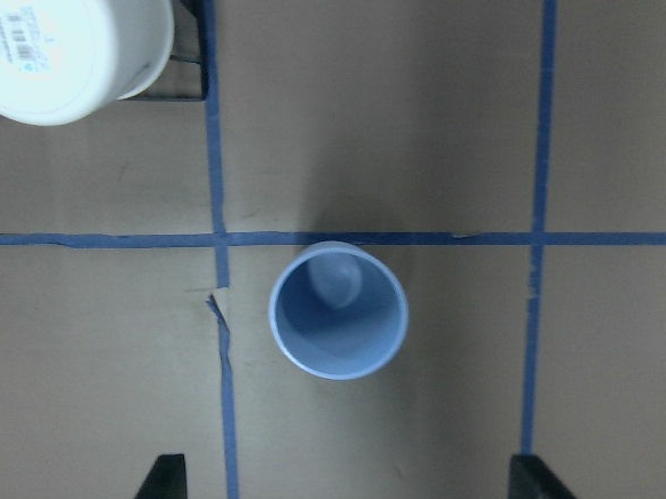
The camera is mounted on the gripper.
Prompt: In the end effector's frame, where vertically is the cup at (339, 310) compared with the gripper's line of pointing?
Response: 0.008 meters up

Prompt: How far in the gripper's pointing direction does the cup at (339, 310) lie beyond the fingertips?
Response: 0.231 meters

